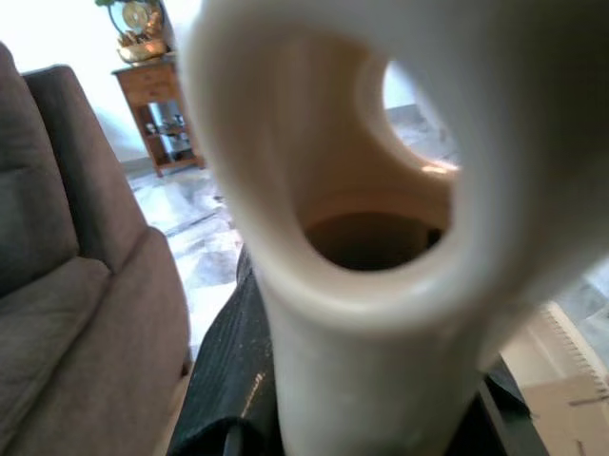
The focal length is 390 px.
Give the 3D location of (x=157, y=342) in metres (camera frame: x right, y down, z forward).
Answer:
(-0.327, 0.253, 0.843)

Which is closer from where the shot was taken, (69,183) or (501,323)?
(501,323)

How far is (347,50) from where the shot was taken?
63 mm

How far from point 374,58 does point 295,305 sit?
44 mm

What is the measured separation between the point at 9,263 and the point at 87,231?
138 mm

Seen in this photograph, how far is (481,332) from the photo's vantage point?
5.9 cm

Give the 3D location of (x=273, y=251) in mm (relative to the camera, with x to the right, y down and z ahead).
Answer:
(-5, 4, 60)

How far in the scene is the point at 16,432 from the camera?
1.589 feet

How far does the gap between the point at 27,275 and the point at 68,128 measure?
29.6 centimetres

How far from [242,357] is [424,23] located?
61 millimetres

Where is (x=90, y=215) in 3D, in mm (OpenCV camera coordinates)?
(-442, -25, 787)

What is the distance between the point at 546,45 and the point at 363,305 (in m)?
0.045

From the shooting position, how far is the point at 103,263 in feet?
2.543

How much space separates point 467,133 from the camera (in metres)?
0.061

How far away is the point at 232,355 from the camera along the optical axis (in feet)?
0.212

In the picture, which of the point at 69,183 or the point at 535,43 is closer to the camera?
the point at 535,43

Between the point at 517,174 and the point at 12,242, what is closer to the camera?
the point at 517,174

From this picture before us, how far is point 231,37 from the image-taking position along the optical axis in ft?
0.199

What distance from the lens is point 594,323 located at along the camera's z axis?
0.973 m

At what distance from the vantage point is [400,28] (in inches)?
2.37
